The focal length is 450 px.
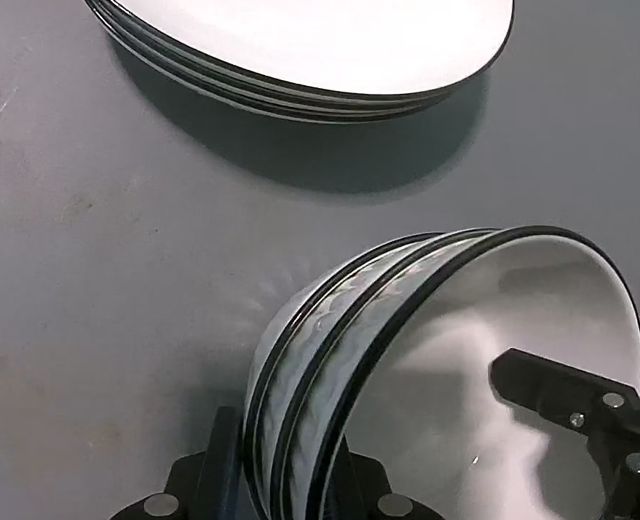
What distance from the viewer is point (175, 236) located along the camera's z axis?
0.151 metres

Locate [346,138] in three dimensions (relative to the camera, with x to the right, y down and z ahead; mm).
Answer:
(11, -49, 176)

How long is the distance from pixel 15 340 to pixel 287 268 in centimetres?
10.4

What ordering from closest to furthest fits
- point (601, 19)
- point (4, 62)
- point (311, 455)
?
point (311, 455), point (4, 62), point (601, 19)

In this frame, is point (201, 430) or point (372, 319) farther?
point (201, 430)

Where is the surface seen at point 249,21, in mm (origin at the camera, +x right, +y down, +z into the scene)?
(-24, -90, 148)

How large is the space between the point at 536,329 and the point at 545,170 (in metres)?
0.117

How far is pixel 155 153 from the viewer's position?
0.149m

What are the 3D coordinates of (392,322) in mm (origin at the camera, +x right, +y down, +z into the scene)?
(14, 12, 86)

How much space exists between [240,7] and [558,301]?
154mm

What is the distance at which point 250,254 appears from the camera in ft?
0.528

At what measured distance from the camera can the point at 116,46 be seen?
14.3 cm

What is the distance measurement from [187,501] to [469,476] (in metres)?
0.118

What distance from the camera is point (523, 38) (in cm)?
22.3

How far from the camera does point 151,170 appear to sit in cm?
14.8

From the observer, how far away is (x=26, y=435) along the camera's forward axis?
0.419ft

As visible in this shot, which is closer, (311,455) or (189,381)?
(311,455)

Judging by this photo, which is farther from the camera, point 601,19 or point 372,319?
point 601,19

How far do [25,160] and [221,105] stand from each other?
0.076 metres

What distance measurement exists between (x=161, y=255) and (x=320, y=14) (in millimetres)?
112

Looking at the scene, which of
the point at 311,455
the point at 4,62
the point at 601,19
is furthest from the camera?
the point at 601,19

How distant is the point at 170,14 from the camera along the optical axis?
13.4 centimetres

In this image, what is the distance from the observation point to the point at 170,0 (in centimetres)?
13.5
